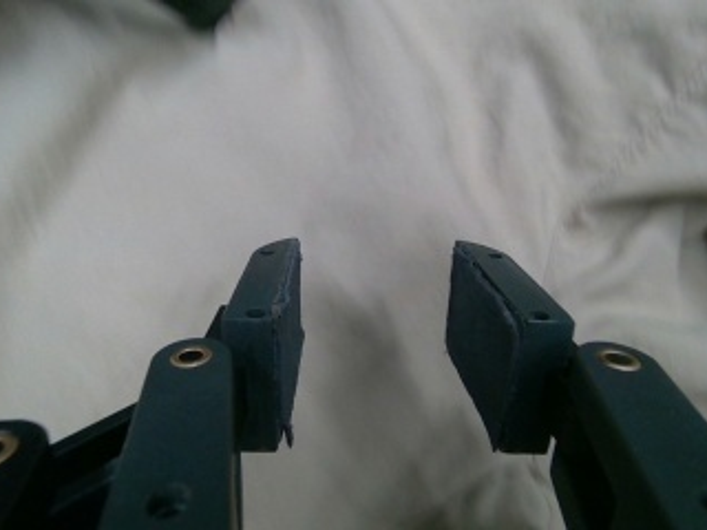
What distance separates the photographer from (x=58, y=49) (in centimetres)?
18.2

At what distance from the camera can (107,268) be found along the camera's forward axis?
168 millimetres

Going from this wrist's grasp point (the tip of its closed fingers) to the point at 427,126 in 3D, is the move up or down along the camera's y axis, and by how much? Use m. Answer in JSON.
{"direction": "up", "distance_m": 0.059}

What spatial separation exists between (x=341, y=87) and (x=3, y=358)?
155mm

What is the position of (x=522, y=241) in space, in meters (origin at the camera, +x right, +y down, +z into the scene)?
(0.060, -0.008, 0.172)

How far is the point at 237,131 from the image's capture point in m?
0.18

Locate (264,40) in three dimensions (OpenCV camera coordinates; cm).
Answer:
(-3.6, -9.0, 19.1)

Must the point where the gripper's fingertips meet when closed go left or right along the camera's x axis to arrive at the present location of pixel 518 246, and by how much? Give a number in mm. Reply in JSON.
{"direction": "right", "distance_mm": 53}

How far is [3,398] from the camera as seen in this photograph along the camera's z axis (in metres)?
0.15

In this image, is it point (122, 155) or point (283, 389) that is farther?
point (122, 155)

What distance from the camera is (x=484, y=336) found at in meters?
0.09

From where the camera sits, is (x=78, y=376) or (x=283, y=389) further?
(x=78, y=376)

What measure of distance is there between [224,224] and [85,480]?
4.89 inches

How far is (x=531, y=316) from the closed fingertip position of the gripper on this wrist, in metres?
0.04

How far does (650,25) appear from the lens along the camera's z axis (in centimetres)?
19.3

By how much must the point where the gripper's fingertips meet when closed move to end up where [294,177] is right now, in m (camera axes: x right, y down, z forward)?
(-0.027, -0.039, 0.069)

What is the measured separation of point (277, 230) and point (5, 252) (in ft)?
0.32

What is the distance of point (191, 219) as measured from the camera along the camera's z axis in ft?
0.58

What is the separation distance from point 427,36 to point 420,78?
0.060 feet

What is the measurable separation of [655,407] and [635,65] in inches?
7.04

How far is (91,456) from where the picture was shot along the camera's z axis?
64 mm

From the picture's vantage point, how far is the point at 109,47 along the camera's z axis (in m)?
0.18

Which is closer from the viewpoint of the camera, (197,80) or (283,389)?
(283,389)

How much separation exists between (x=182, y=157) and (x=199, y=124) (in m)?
0.01

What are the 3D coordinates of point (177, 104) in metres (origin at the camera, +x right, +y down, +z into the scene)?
(-0.069, -0.063, 0.186)
